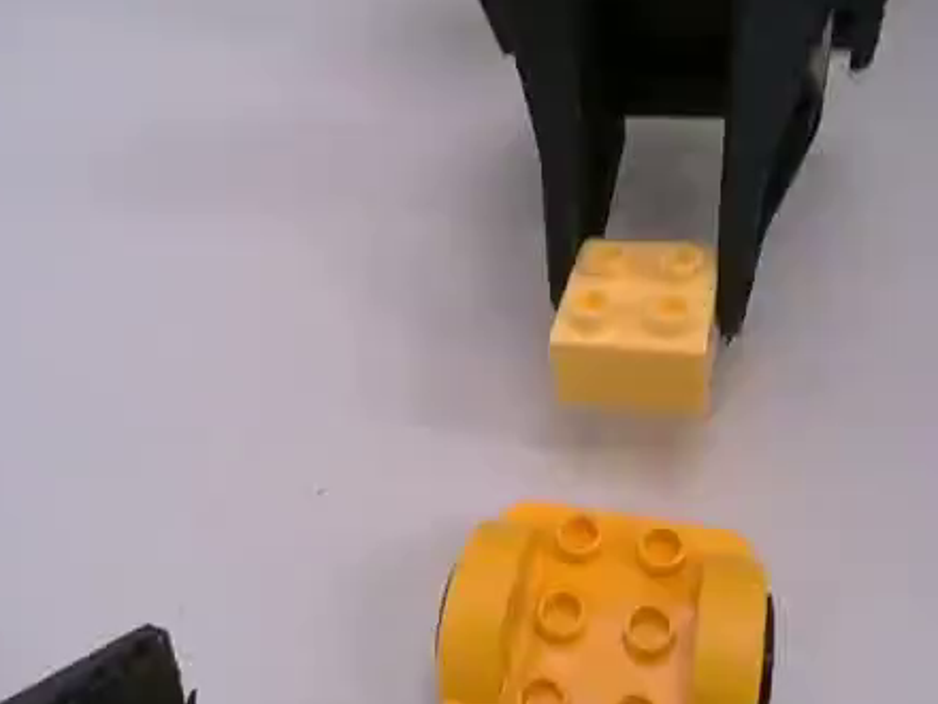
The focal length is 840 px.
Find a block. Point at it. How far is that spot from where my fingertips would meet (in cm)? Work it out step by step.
Where the fingertips would meet: at (589, 668), depth ≈ 9.5 cm
Block: at (632, 342), depth ≈ 16.5 cm
Ahead = object depth − fingertip depth = 16.5 − 9.5 = 7.0 cm
Right of the fingertips ≈ 0.9 cm
Down from the fingertips ≈ -3.9 cm
Total distance = √(ahead² + right² + down²) = √(7.0² + 0.9² + (-3.9)²) = 8.1 cm
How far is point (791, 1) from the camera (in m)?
0.172
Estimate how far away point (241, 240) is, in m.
0.260
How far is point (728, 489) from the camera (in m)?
0.194
